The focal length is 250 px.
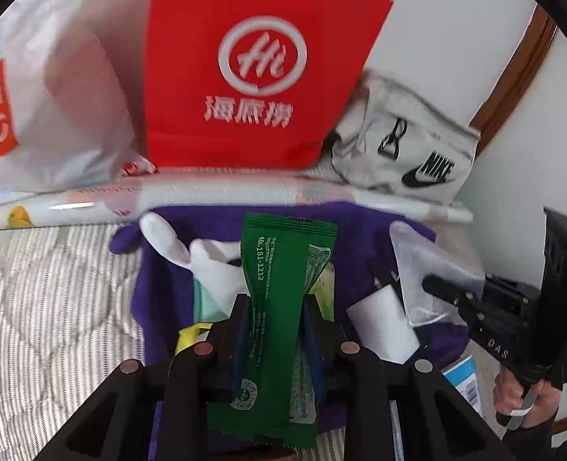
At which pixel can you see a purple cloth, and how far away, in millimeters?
(167, 281), 190 millimeters

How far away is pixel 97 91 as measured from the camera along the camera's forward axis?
15.3cm

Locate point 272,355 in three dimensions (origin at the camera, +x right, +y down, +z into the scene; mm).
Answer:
(-4, 55, 98)

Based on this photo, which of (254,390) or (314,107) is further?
(314,107)

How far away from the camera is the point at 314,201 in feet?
0.883

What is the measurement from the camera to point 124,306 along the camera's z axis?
0.583 feet

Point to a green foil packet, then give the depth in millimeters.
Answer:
(279, 281), 118 millimeters

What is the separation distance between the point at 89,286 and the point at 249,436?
0.646 ft

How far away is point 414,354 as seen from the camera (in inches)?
8.38

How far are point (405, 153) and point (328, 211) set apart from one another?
0.554 ft

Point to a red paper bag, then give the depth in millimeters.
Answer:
(255, 73), 206 millimeters

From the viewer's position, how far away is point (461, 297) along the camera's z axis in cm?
16.1

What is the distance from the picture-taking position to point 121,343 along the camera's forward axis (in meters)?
0.160

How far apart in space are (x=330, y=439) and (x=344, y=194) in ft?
0.894

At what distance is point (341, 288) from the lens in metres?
0.257

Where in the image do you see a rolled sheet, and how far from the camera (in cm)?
[199, 197], 22.6 cm

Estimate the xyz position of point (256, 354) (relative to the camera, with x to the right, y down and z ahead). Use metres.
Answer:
(-0.012, 0.055, 0.098)

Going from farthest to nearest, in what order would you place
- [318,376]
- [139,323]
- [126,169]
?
[126,169]
[139,323]
[318,376]

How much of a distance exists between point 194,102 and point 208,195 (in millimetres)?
101

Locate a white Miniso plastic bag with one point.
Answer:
(39,93)

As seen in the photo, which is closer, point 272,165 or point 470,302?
point 470,302

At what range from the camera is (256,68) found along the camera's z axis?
0.659 feet
